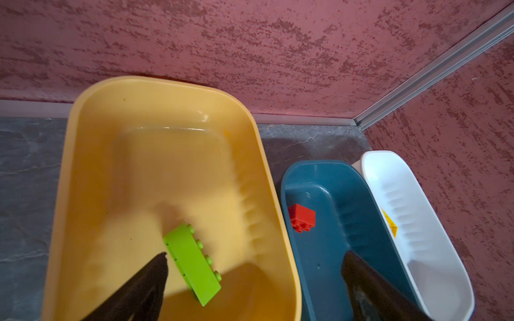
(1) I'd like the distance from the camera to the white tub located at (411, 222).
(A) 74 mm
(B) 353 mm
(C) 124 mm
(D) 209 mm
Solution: B
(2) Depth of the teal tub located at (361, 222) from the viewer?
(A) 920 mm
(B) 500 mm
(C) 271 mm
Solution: C
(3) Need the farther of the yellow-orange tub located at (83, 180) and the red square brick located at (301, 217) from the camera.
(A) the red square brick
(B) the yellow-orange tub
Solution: A
